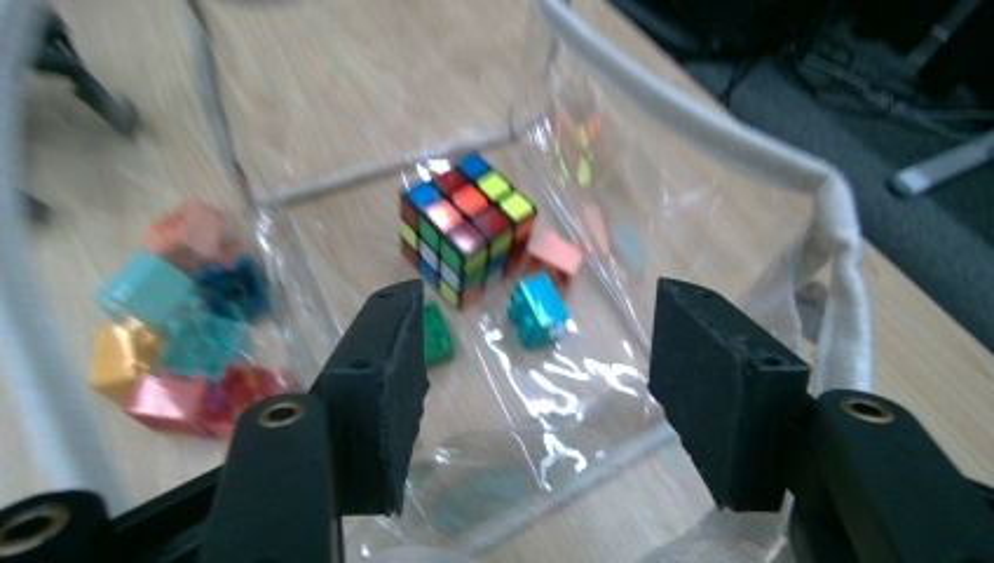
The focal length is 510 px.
If a lid made to fit the teal building block near column 535, row 310 were put over the colour cube near column 467, row 216, would it be too small?
yes
Claim one: the teal building block near column 535, row 310 is longer than the colour cube near column 467, row 216. Claim two: the teal building block near column 535, row 310 is shorter than the colour cube near column 467, row 216. Which one can be accepted, claim two or claim one?
claim two
Turn the image a quarter turn anticlockwise: which of the teal building block near column 535, row 310 or the colour cube near column 467, row 216 is then nearer the left-hand edge?
the colour cube
